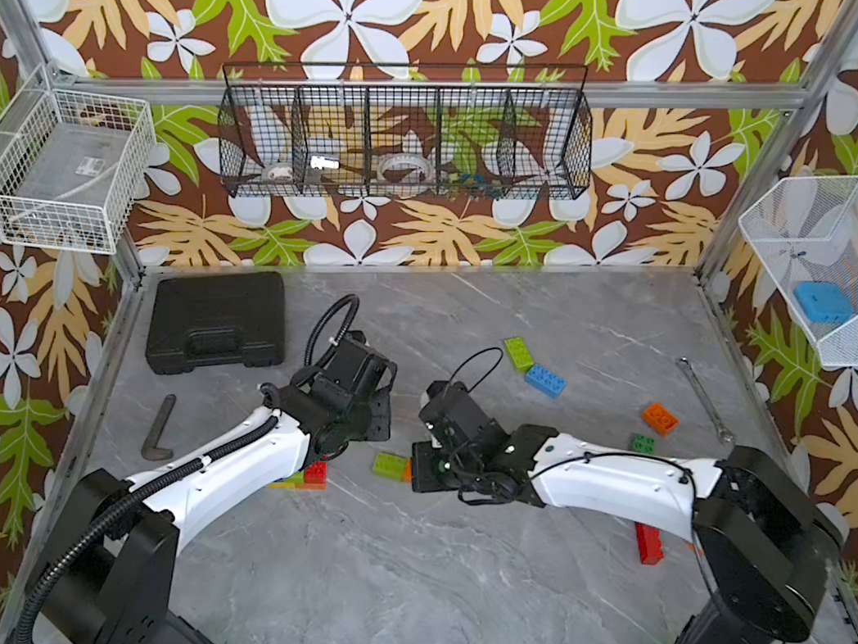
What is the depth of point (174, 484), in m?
0.49
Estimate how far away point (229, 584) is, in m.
0.85
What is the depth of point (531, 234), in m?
1.22
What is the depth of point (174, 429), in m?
1.00
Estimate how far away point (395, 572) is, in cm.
85.9
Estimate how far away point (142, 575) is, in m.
0.43
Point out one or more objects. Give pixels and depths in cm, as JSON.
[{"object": "silver combination wrench", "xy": [683, 360], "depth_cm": 108.6}, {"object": "small orange upturned lego brick", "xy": [656, 415], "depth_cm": 100.0}, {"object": "black plastic tool case", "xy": [188, 327], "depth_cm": 105.9}, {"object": "grey allen key", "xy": [151, 448], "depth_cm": 97.2}]
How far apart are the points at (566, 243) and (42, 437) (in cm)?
101.5
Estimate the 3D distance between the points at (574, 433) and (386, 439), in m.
0.38
